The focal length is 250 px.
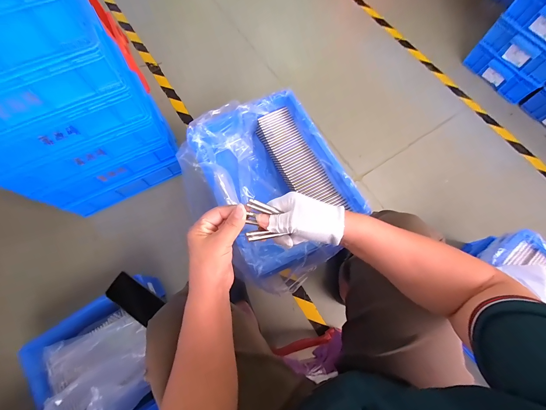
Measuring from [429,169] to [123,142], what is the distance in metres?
1.07

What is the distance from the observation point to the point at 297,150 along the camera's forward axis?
0.68m

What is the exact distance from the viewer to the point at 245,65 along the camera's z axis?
1.04 meters

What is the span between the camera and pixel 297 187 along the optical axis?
65.5 centimetres

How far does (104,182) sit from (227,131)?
45.0cm

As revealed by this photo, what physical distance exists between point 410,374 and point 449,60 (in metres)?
1.32

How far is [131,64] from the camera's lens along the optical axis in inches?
37.40

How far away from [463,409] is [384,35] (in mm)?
1387

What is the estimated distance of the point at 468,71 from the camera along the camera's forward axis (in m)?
1.07

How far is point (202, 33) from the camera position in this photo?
100.8cm

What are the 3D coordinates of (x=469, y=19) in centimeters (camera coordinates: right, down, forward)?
(94.4, -89.2, 119.0)

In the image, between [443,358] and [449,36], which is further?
[449,36]

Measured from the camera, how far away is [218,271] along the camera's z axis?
30.7 cm

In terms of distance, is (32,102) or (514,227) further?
(514,227)

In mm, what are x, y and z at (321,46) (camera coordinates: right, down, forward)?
(271, -888, 1389)

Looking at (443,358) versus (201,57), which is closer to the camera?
(443,358)

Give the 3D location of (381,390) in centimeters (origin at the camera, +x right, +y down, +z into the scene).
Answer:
(11.0, 18.8, 25.1)

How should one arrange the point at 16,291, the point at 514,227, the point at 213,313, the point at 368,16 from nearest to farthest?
the point at 213,313 → the point at 514,227 → the point at 16,291 → the point at 368,16

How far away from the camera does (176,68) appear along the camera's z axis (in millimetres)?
1073

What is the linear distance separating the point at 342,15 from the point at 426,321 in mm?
1424

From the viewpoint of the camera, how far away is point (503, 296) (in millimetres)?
282

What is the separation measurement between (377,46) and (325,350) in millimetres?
1323

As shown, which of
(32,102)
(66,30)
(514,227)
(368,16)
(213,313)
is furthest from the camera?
(368,16)
